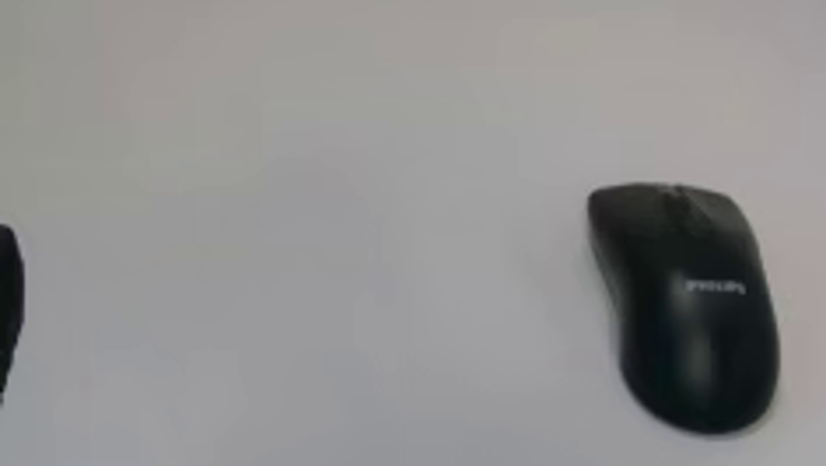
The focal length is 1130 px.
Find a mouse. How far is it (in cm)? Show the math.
Position in the image: (687, 299)
Edge pixels: (616, 322), (769, 286)
Size in pixels = √((769 - 616)² + (322 - 286)²) = 157 px
Actual size ≈ 5.3 cm
Depth = focal length · actual size / size in pixels = 1130 · 5.3 / 157 = 38.1 cm
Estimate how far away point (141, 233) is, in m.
0.436
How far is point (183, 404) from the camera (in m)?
0.378
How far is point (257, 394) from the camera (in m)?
0.383
